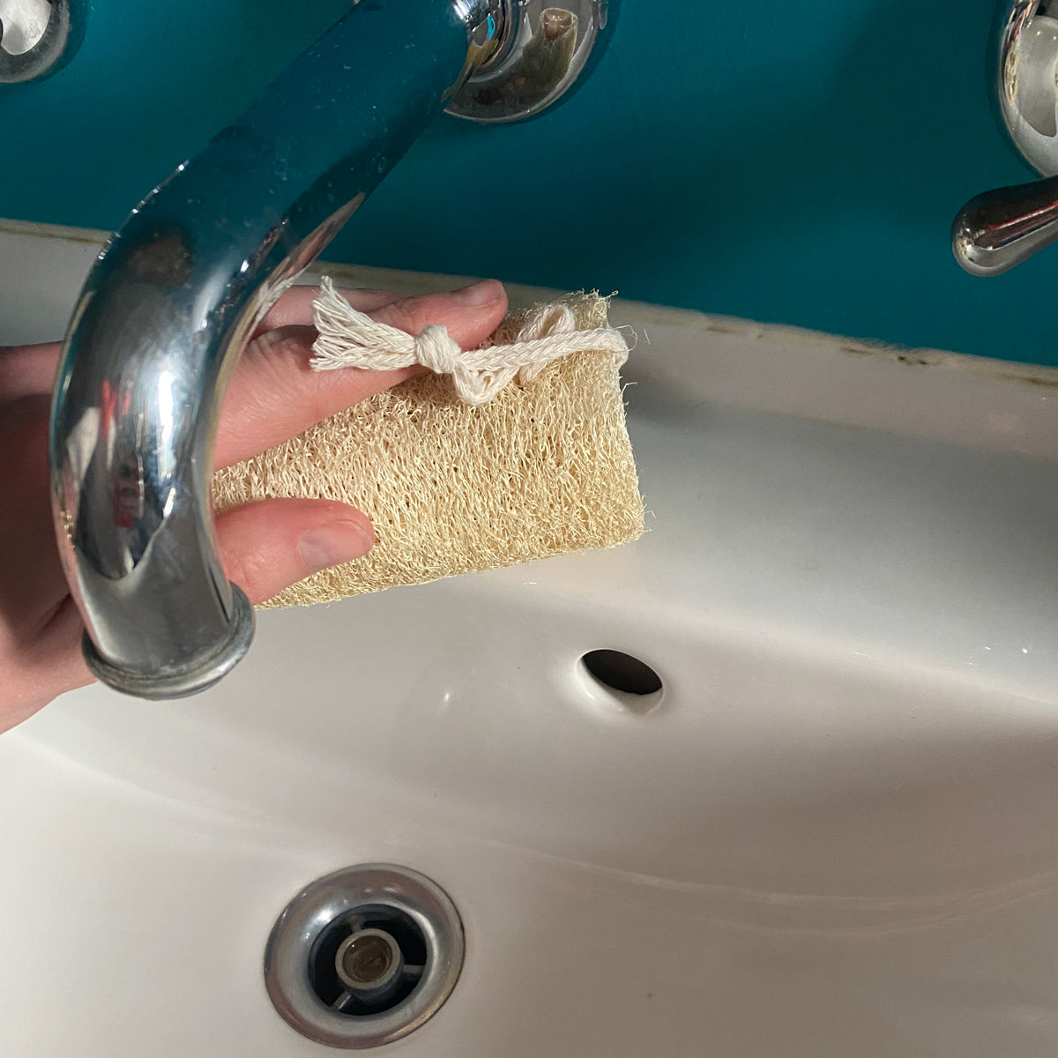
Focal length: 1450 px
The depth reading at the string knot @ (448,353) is 39.3 centimeters.
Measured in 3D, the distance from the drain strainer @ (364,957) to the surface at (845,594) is 21.4 centimeters.
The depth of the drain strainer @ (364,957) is 51.0 centimeters.
